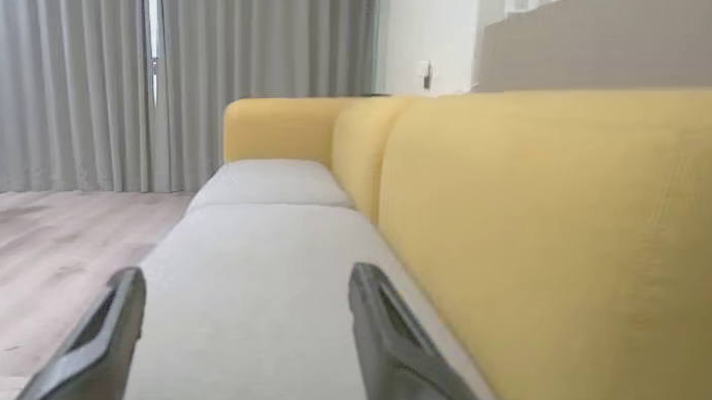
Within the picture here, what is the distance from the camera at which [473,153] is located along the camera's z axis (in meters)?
0.85

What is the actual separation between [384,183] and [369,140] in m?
0.24

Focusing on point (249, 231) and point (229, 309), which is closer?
point (229, 309)

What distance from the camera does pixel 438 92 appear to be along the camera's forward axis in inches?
82.98

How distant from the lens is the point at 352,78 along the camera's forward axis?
140.33 inches

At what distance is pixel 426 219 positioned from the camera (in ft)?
3.45

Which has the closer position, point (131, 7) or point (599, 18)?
point (599, 18)

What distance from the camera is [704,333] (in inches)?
19.00

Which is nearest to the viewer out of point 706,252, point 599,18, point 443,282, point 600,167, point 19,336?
point 706,252

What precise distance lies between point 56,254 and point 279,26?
214.7 centimetres

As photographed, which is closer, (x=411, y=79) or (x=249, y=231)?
(x=249, y=231)

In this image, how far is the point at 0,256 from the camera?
6.281 feet

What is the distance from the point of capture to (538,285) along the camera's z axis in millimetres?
612

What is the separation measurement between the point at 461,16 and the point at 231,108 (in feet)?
4.38

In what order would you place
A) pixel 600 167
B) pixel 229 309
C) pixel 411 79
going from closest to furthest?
pixel 600 167
pixel 229 309
pixel 411 79

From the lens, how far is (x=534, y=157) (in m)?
0.68

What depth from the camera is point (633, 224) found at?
0.50 meters

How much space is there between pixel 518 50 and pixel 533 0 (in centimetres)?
29.2

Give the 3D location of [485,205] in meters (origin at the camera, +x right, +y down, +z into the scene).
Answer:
(0.178, 0.009, 0.779)

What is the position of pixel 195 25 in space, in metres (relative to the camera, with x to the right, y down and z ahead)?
(-1.068, -1.178, 3.361)

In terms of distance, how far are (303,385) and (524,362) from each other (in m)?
0.25

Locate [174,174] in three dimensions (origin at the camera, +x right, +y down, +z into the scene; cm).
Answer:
(-128.5, -19.5, 350.1)

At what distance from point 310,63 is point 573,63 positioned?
8.237 feet
